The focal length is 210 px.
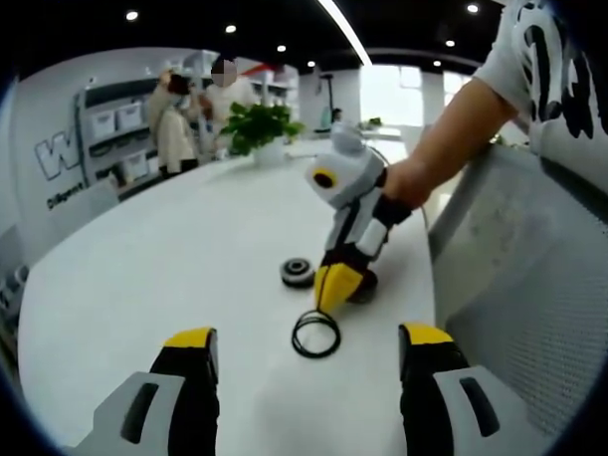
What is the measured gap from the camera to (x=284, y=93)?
3.635 m

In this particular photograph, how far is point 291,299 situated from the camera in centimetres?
23.0

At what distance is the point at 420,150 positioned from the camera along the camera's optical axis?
0.238 meters

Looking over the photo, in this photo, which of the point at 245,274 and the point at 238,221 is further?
the point at 238,221

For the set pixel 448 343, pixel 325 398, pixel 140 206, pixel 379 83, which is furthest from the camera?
pixel 379 83

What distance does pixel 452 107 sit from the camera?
20.9 centimetres

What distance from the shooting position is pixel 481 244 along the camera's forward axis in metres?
0.200

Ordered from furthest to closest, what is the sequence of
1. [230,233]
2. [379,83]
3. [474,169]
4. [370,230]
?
[379,83] → [230,233] → [474,169] → [370,230]

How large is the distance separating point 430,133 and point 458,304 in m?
0.227

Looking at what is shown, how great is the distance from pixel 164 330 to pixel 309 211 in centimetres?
34.0

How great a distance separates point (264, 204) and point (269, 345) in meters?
0.361

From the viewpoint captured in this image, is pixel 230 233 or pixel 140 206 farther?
pixel 140 206

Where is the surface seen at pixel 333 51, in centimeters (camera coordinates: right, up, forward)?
(67.6, 405.7, 356.5)

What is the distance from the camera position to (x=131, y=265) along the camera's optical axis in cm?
29.8

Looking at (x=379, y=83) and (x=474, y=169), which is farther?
(x=379, y=83)

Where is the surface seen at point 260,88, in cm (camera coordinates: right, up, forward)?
(-76.7, 245.0, 306.6)

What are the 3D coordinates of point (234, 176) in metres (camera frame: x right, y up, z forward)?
(-0.280, 0.207, 0.803)

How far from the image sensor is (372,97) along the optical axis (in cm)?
395.6

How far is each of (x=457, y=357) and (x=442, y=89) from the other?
5.331 meters

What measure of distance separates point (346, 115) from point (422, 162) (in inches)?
195.28

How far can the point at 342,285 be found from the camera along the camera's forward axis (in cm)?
18.9

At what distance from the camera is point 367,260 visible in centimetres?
19.6

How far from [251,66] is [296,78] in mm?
1167
